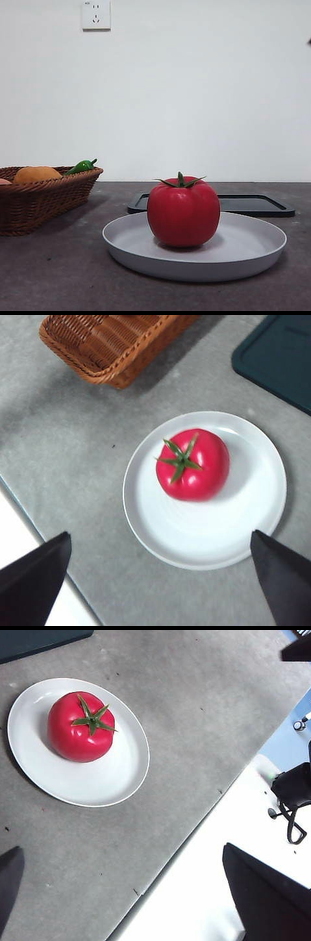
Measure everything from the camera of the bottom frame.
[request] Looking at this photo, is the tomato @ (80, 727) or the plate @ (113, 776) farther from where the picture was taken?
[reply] the plate
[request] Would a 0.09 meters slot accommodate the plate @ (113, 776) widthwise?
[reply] no
